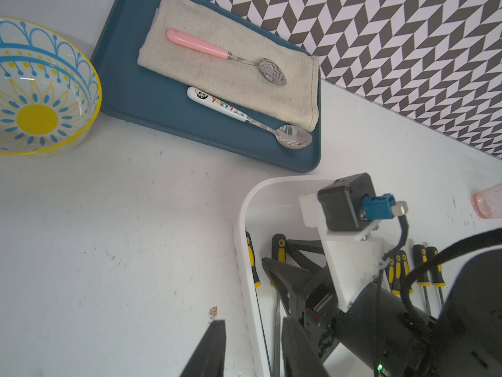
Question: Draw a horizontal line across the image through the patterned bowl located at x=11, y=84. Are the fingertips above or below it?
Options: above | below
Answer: below

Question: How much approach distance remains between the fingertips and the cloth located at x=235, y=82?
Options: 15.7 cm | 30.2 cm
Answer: 30.2 cm

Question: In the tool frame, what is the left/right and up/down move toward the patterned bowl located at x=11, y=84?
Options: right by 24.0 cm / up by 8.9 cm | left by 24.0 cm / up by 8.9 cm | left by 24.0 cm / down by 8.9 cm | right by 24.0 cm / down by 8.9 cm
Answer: left by 24.0 cm / up by 8.9 cm

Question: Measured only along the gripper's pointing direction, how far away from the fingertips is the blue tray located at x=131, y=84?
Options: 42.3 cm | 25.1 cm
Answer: 25.1 cm

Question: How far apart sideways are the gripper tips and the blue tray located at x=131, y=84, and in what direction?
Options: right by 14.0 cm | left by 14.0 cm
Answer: left by 14.0 cm

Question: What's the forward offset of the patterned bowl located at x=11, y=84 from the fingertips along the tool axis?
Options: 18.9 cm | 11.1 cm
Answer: 18.9 cm

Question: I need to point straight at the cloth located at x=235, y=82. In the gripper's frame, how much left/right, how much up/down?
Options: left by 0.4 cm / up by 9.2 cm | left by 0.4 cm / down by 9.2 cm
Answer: left by 0.4 cm / up by 9.2 cm

